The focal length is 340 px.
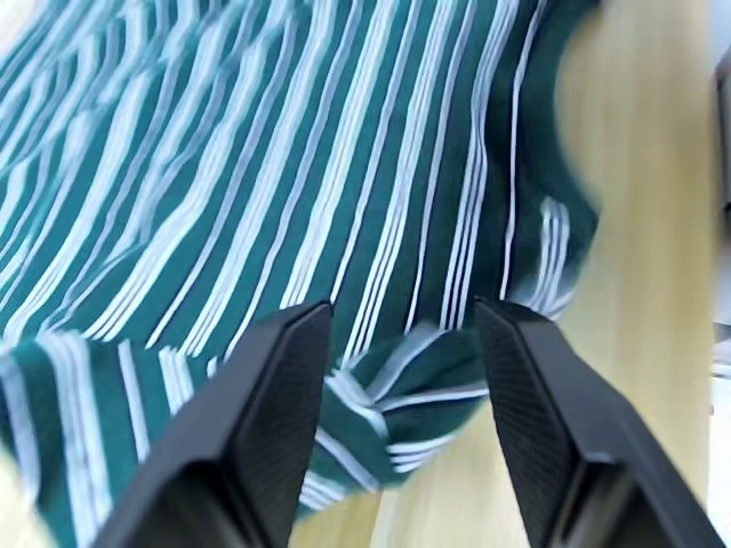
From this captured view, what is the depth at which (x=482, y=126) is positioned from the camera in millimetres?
176

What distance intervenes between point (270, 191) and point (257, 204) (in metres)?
0.01

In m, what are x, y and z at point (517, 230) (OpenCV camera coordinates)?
(0.064, -0.027, 0.154)

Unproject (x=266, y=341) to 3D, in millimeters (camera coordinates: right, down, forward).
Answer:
(-22, 10, 70)

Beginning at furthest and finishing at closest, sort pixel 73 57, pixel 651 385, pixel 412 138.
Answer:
pixel 73 57
pixel 412 138
pixel 651 385

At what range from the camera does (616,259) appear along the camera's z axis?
0.476 feet

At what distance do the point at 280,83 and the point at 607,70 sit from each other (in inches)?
7.17

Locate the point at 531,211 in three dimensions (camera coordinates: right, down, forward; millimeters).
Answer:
(71, -36, 155)

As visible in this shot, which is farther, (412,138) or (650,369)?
(412,138)

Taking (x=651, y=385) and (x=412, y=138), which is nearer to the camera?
(x=651, y=385)

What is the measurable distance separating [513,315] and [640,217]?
117mm

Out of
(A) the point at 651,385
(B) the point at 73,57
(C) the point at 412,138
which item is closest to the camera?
(A) the point at 651,385

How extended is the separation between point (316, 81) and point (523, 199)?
14.5 centimetres

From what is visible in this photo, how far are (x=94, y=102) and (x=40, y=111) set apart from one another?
0.05m

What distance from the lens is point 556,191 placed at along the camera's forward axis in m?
0.16

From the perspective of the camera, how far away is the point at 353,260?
0.17 meters

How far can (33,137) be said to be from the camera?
247 millimetres

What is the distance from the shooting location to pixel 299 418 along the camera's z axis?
0.08 metres

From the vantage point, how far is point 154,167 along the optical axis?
0.714ft

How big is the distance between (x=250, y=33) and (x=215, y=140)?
0.09 m

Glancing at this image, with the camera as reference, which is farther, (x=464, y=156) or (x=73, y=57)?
(x=73, y=57)

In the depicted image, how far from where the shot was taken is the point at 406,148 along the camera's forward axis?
7.16 inches

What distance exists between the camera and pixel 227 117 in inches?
8.56
